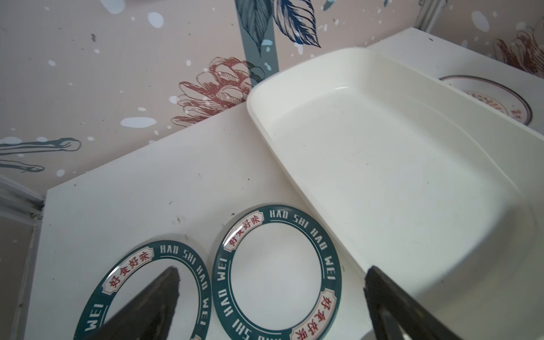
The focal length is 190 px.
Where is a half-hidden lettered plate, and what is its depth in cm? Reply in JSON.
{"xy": [276, 278], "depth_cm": 27.5}
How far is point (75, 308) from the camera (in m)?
0.281
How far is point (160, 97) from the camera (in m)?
0.421
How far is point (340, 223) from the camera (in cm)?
31.1
